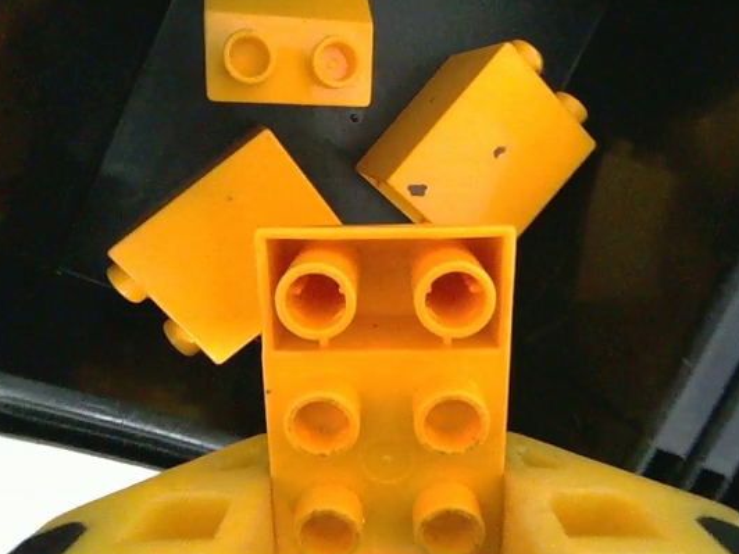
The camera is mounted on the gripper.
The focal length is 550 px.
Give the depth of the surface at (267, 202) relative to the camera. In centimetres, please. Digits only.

10.6

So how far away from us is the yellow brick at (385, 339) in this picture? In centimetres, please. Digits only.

7.0

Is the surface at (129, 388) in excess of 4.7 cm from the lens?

yes

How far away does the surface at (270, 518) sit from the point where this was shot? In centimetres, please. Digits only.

7.2

